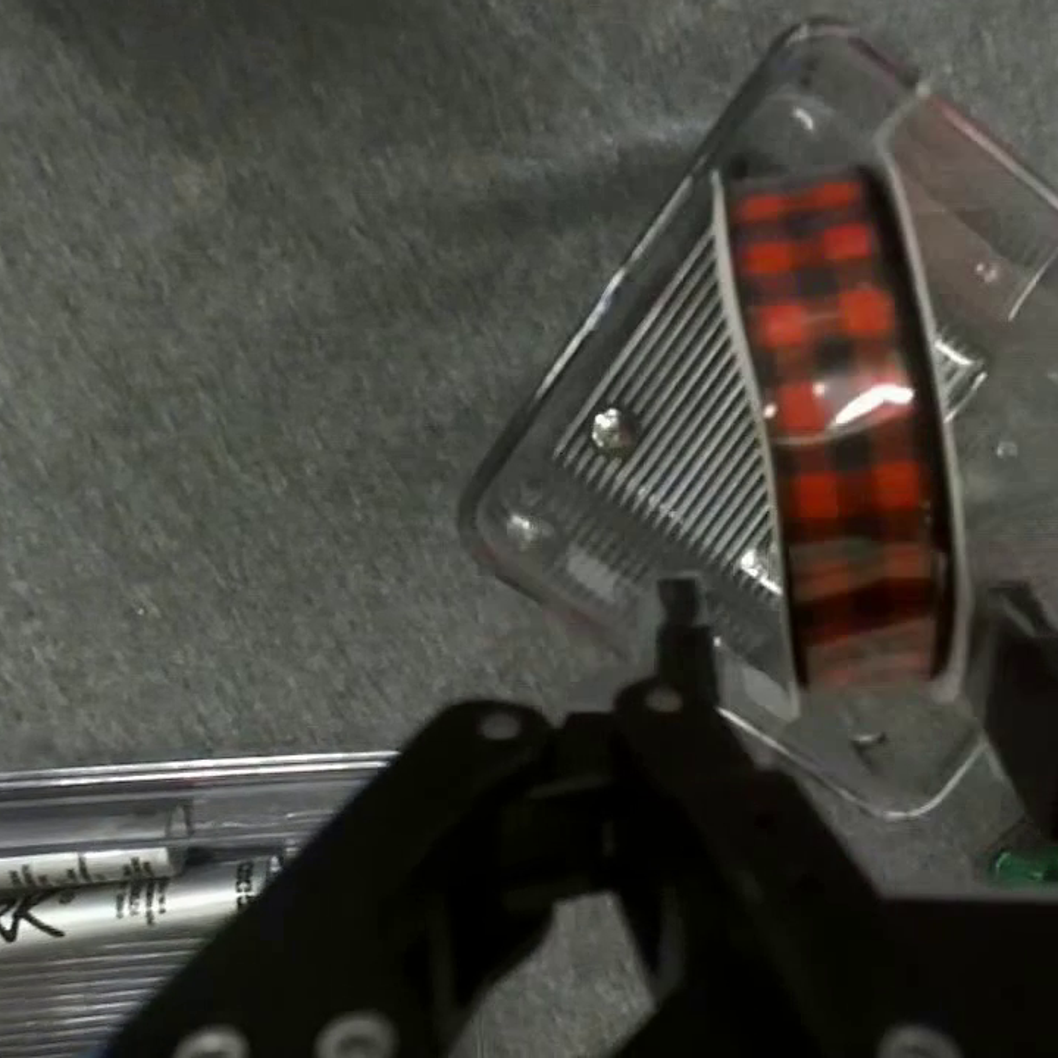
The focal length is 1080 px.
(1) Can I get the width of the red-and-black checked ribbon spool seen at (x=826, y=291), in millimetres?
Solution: It measures about 24 millimetres.
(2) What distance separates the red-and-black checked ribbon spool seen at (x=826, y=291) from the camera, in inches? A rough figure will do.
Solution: Depth: 6 inches.
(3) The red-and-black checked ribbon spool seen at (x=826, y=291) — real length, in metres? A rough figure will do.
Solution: around 0.08 metres
